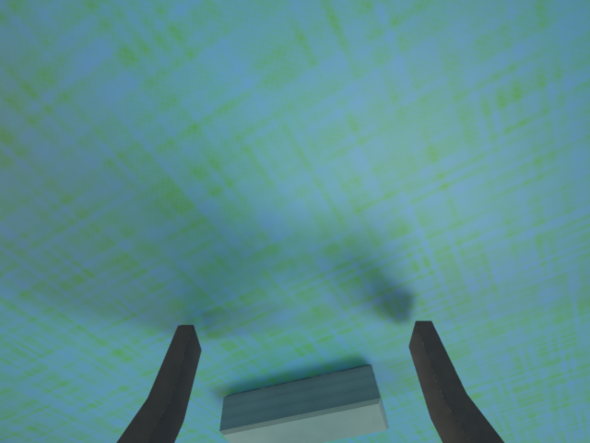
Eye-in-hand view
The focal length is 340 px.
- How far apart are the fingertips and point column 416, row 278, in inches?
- 1.9 inches
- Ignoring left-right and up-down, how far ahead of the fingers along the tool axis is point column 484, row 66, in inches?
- 0.5 inches
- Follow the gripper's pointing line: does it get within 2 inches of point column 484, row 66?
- No
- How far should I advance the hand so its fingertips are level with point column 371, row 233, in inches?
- 0.4 inches
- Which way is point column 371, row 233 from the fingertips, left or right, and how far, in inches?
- Right by 0.9 inches
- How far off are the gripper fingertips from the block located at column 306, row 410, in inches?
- 1.6 inches
